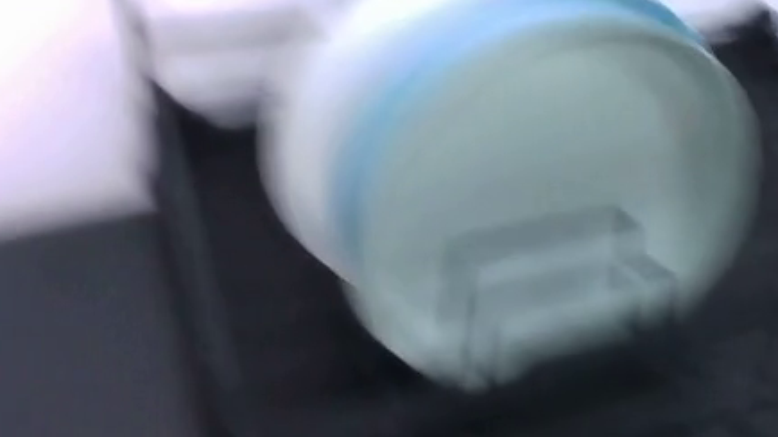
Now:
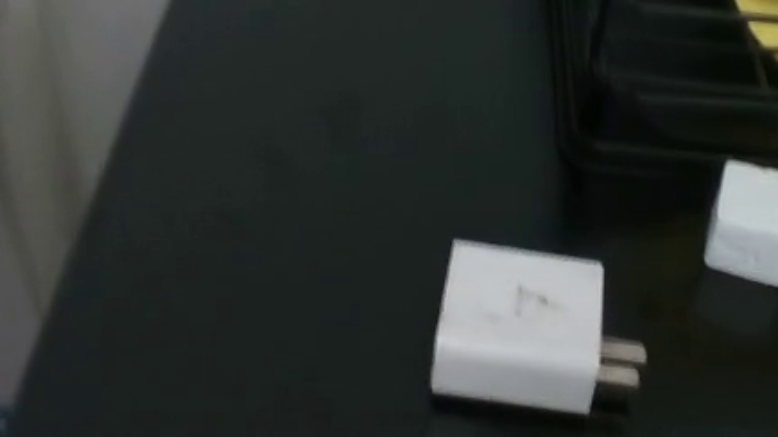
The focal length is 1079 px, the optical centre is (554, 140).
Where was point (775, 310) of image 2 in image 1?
out of view
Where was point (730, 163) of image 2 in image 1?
out of view
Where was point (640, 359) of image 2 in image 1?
out of view
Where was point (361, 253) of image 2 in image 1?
out of view
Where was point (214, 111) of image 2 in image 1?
out of view
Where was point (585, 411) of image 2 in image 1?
out of view
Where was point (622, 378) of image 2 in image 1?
out of view
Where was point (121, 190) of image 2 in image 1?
out of view
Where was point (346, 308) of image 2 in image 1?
out of view
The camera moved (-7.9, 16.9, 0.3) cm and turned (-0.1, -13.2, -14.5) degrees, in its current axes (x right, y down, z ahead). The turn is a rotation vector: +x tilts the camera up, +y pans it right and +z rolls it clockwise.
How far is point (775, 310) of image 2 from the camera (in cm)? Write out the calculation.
In image 1: out of view, so can't triangulate
Depth by eye ≈ 41.7 cm
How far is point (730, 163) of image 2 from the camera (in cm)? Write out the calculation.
In image 1: out of view, so can't triangulate
Depth by eye ≈ 44.4 cm
